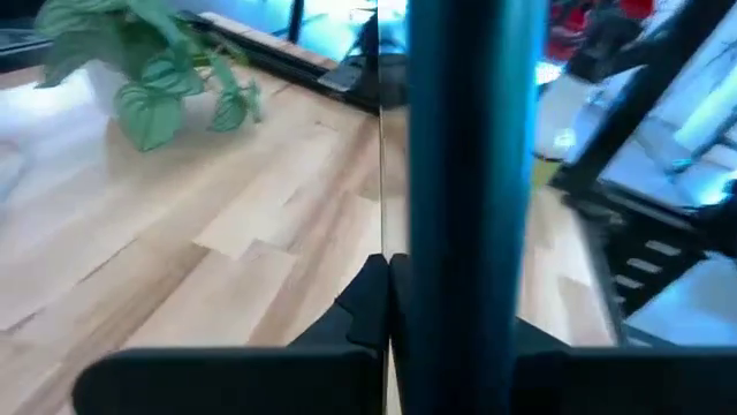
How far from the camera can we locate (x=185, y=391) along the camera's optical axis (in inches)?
1.41

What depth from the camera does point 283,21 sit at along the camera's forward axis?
2.98 metres

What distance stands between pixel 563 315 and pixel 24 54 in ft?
2.25

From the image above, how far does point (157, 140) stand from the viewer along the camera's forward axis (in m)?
0.35

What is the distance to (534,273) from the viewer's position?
0.43 metres

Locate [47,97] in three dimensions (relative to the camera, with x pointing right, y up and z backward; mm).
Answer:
(-365, 128, -416)

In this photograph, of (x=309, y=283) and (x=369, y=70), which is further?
(x=369, y=70)

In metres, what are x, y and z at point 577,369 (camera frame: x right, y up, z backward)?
(0.021, -0.016, -0.037)

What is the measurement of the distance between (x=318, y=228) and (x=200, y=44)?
247 millimetres

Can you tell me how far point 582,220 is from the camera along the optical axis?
551mm

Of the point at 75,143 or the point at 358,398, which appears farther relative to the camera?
the point at 75,143

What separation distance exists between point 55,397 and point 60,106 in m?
0.34

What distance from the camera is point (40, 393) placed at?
0.21 m

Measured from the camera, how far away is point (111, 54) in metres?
0.34

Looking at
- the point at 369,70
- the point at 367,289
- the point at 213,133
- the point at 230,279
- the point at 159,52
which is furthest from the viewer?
the point at 369,70

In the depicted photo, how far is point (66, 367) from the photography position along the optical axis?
224 millimetres

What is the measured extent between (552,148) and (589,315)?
184 mm
